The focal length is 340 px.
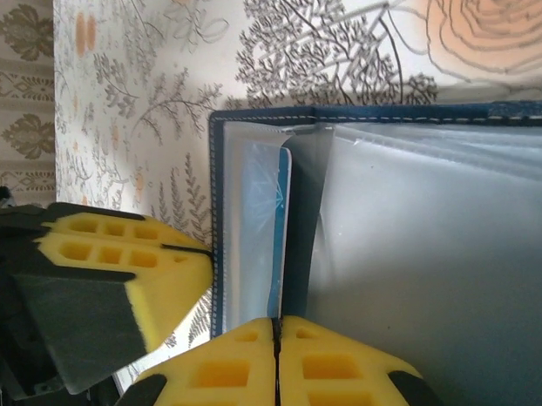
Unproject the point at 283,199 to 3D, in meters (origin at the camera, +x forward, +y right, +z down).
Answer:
(0.104, 0.004, -0.001)

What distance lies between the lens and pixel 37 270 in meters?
0.107

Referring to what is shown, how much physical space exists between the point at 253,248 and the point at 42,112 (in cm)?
51.9

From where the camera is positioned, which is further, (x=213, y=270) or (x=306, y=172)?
(x=213, y=270)

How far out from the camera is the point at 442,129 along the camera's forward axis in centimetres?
7.4

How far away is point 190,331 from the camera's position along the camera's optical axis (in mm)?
180

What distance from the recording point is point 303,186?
0.106 meters

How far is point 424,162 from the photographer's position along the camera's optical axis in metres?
0.077

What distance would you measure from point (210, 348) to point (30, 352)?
95mm

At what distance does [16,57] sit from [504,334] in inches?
23.28

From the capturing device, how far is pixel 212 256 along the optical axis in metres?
0.149

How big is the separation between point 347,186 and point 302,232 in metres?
0.023

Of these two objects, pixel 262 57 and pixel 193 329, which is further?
pixel 193 329

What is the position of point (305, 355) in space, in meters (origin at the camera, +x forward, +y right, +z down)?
(0.070, 0.007, 0.031)

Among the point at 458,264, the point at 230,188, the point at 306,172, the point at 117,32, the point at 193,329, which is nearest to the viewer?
the point at 458,264

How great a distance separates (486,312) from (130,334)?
11.3 centimetres

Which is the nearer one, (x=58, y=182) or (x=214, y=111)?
(x=214, y=111)

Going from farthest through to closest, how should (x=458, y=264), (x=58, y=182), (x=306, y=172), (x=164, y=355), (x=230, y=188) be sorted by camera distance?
(x=58, y=182) → (x=164, y=355) → (x=230, y=188) → (x=306, y=172) → (x=458, y=264)

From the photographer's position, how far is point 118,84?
241 mm

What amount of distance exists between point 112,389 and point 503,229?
0.346 meters

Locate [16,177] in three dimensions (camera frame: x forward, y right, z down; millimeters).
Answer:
(506, -383, -39)

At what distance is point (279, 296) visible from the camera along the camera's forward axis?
10.1 centimetres

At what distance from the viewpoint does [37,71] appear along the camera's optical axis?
47.3cm
